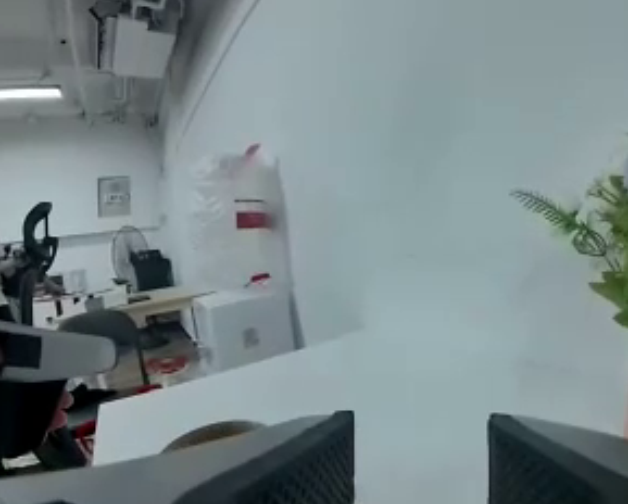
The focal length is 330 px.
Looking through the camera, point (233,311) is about 112.3 centimetres away.
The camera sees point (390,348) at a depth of 66.6 centimetres.
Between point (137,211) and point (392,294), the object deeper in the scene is point (137,211).
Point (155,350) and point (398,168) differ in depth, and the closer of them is point (398,168).
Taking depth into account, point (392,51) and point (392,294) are 56.3 centimetres apart.
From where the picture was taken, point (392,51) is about 66.9 centimetres away.
